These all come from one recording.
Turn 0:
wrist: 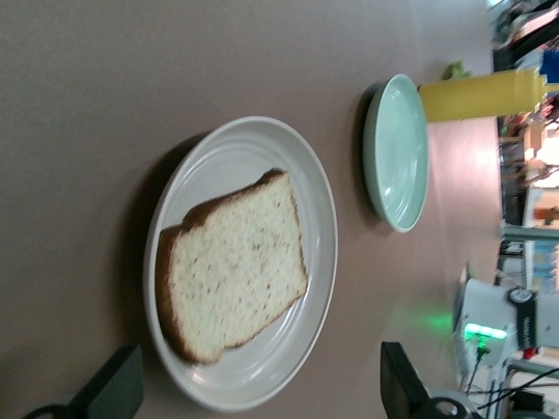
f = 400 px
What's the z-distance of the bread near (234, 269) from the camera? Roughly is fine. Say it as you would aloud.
Twenty-seven centimetres.

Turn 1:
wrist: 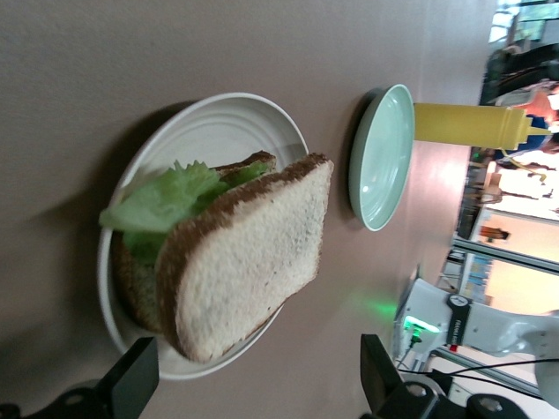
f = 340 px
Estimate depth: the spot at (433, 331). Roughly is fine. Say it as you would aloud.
Eighty-three centimetres.

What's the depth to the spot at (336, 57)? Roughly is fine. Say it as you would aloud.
Thirty-five centimetres.

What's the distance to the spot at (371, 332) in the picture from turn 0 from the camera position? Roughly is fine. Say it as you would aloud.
Fifty-one centimetres.

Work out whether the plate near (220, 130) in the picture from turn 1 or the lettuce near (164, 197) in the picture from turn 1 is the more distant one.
The plate.

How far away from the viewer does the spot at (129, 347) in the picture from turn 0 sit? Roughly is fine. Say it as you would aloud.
Fifteen centimetres.

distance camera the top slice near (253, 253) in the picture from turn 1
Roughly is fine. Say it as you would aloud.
Twenty centimetres.

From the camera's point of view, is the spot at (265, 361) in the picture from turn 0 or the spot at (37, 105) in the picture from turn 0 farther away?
The spot at (265, 361) in the picture from turn 0.

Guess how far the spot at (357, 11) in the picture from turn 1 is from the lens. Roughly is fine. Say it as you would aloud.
Thirty-seven centimetres.

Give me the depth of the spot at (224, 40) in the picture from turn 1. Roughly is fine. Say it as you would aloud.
Twenty-three centimetres.

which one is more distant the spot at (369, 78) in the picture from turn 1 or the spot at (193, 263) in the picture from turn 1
The spot at (369, 78) in the picture from turn 1.

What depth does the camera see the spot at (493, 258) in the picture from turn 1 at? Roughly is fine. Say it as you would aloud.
One hundred thirty-eight centimetres.

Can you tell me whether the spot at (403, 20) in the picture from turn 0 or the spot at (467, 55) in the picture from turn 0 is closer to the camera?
The spot at (403, 20) in the picture from turn 0.

